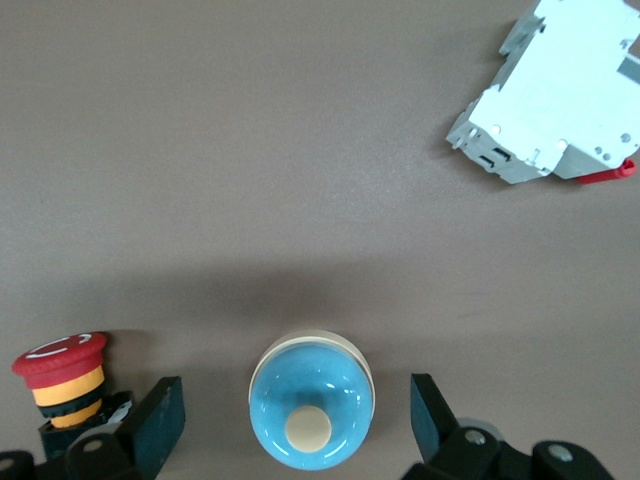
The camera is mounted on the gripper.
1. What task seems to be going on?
The open gripper seems to be lining up with a round object on the surface, perhaps to grasp or press it.
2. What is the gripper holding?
The gripper isn't holding anything.
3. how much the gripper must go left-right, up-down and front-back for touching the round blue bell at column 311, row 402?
Approximately 6 millimetres right, 11 millimetres down and 3 millimetres forward.
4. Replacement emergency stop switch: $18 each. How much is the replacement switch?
$18 each
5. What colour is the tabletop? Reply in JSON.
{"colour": "grey"}
